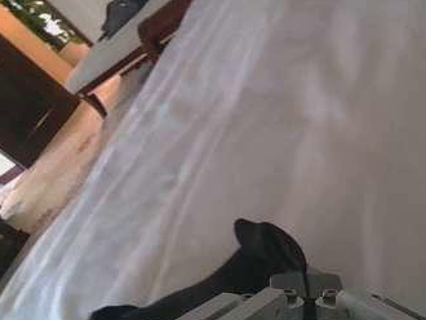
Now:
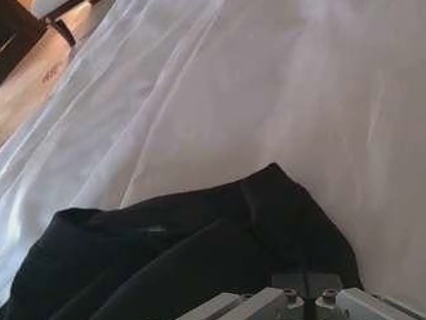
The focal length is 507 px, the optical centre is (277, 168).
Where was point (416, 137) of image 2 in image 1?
[403, 239]
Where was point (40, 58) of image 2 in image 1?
[74, 131]
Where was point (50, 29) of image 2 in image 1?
[83, 102]
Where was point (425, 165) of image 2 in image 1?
[411, 268]
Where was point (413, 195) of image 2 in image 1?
[401, 296]
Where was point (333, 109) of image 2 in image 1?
[333, 209]
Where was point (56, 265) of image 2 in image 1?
out of view
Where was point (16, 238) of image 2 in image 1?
out of view
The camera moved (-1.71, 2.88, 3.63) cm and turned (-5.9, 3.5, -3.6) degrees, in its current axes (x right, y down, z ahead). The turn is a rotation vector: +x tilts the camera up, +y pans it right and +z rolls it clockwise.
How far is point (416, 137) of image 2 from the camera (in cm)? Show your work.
Same point in image 1: (403, 239)
Lens distortion: small
Corrected for the turn = (403, 239) rotated by (5.9, -3.5, 3.6) degrees = (367, 192)
Parallax in y = 192 − 137 = 55 px
Pixels from centre = 192 − 168 = 24 px
Depth = (focal length × move down − pixels from centre × move ahead) / parallax = (507 × 2.88 − 24 × 3.63) / 55 = (1460.16 − 87.12) / 55 = 1373.04 / 55 = 25.0 cm
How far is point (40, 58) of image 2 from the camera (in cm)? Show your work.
Same point in image 1: (74, 131)
Lens distortion: small
Corrected for the turn = (74, 131) rotated by (5.9, -3.5, 3.6) degrees = (38, 62)
Parallax in y = 62 − 58 = 4 px, too small to triangulate
Depth by eye ≈ 399.0 cm
